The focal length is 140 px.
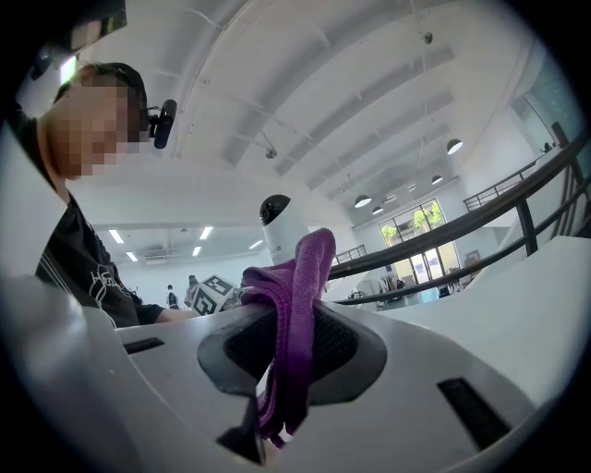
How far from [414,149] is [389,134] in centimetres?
164.3

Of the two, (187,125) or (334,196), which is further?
(334,196)

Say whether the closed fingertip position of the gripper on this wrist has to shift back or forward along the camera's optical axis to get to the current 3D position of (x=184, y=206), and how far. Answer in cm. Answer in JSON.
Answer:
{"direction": "forward", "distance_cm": 192.2}

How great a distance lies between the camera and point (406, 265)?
6.428m

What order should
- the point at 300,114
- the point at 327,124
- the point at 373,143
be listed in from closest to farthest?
the point at 300,114 → the point at 327,124 → the point at 373,143

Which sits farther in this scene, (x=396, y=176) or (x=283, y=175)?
(x=396, y=176)

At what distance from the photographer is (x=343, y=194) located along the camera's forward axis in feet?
19.674

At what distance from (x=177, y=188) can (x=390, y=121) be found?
5.454 m

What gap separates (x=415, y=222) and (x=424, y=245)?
7698mm

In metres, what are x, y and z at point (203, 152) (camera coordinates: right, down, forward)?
(-1.858, -1.600, 2.291)

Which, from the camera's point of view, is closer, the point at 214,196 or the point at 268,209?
the point at 268,209

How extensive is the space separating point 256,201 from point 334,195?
12.597 feet

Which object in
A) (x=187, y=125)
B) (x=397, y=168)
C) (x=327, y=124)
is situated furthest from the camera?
(x=397, y=168)

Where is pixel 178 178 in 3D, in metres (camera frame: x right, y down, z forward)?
(-2.124, -0.969, 2.001)

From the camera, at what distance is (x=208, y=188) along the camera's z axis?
2.439 meters

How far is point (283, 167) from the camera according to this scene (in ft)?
12.935

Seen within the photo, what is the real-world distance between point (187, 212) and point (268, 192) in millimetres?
2141

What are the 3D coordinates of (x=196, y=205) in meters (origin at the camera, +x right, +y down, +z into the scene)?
(-1.811, -0.484, 2.206)

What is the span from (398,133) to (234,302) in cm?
522.4

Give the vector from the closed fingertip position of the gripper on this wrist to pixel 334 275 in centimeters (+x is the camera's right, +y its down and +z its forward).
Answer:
(23.7, 20.4, 67.8)

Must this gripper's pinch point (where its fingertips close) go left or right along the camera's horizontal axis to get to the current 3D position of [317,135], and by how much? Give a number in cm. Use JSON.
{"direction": "right", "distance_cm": 54.3}

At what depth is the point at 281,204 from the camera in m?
0.224

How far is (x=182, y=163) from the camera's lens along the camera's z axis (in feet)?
6.789

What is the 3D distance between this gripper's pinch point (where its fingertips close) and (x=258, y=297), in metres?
0.023

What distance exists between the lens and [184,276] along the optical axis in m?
5.128

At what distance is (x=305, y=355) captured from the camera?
0.253 feet

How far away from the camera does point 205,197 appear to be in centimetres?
237.4
